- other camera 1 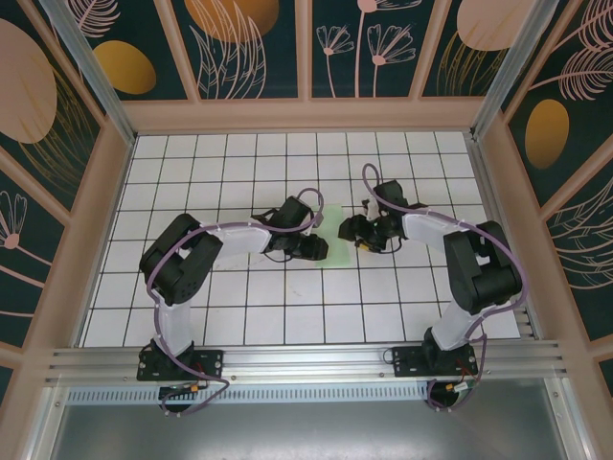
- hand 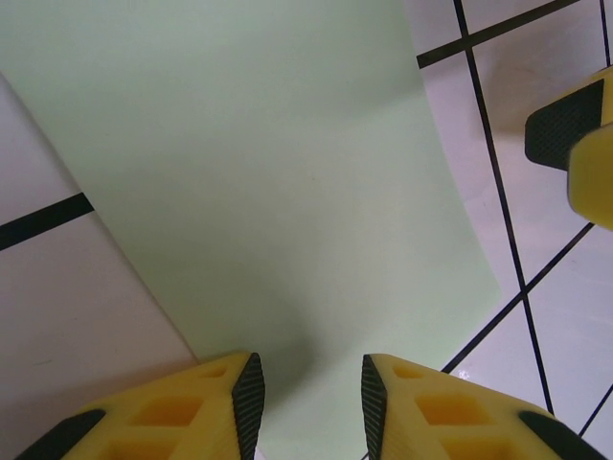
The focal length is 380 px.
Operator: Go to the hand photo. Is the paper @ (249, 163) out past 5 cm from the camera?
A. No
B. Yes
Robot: B
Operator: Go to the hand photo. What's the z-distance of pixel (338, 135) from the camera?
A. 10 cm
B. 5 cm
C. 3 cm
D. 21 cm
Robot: A
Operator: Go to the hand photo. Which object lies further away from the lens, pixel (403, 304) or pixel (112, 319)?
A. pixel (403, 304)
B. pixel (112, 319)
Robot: A
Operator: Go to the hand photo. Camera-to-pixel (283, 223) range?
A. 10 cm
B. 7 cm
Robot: A
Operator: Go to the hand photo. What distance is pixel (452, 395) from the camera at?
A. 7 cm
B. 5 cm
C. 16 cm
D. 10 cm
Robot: A
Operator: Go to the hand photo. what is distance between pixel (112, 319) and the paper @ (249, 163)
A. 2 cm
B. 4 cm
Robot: B
